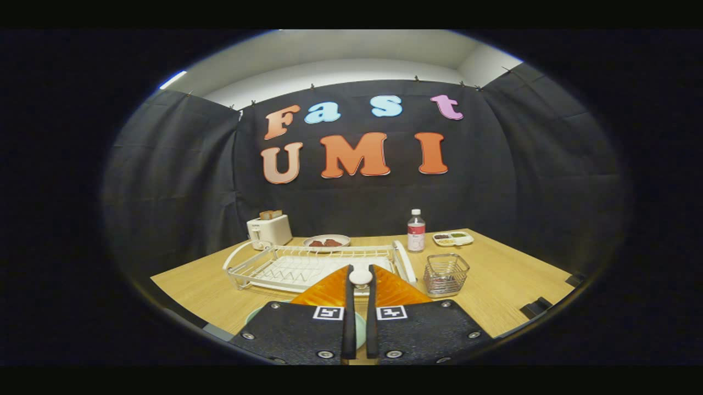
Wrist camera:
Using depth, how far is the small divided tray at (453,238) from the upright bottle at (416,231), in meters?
Just about 0.216 meters.
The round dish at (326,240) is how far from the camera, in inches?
Depth: 31.0 inches.
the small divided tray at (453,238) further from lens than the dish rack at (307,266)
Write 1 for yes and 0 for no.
1
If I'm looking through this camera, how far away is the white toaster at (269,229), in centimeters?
Roughly 64.9 centimeters.
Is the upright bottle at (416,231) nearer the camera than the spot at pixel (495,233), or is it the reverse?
I'd say the upright bottle at (416,231).
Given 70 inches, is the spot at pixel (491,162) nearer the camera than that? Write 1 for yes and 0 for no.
1
